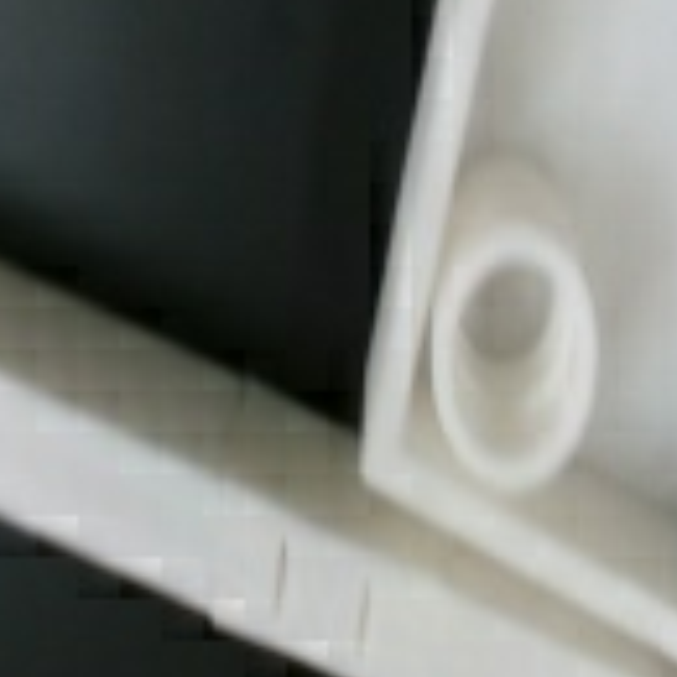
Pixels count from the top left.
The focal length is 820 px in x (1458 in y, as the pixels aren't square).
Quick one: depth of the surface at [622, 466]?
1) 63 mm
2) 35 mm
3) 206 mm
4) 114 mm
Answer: 3
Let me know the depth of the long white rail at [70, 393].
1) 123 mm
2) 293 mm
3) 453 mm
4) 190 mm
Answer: 4
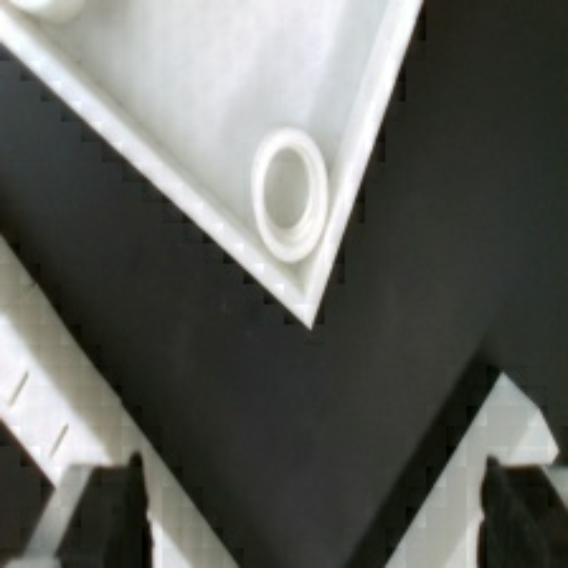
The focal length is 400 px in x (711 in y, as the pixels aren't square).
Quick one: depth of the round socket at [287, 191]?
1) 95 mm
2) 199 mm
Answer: 2
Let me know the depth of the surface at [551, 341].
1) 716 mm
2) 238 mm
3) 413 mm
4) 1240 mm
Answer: 2
